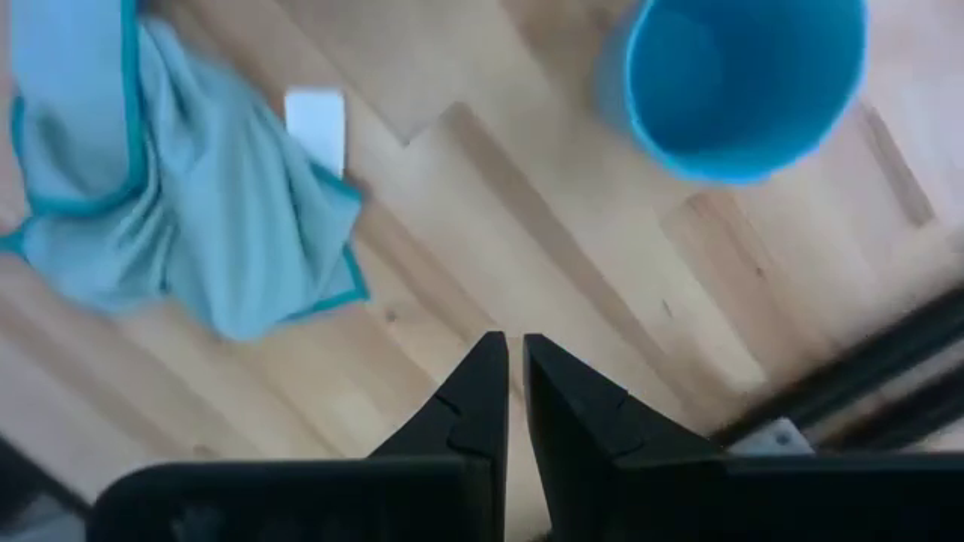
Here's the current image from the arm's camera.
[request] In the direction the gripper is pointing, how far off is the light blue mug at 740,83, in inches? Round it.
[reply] 7
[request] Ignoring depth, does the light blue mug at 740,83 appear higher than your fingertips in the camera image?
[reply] yes
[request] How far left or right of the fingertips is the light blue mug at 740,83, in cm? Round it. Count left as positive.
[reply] -12
